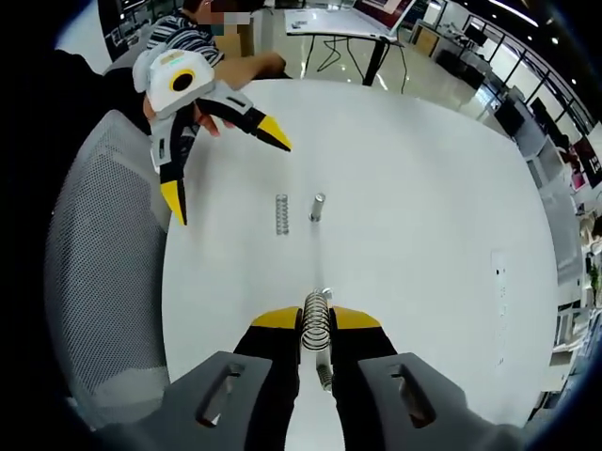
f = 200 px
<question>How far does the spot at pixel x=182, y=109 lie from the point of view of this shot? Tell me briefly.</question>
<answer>Its depth is about 16.6 centimetres.</answer>
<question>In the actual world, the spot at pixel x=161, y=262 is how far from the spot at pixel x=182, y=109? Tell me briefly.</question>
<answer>Roughly 22.5 centimetres in a straight line.</answer>
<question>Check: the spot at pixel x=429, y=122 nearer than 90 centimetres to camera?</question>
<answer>Yes.</answer>
